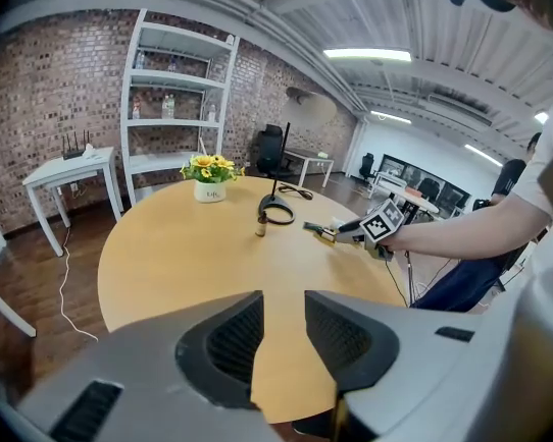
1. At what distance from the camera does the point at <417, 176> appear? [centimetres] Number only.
383.4
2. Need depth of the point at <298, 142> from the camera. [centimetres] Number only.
337.6
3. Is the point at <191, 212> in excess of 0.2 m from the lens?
Yes
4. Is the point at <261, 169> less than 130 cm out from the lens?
No
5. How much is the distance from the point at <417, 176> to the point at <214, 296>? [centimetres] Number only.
616.8
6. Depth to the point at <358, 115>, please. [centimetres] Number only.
440.1
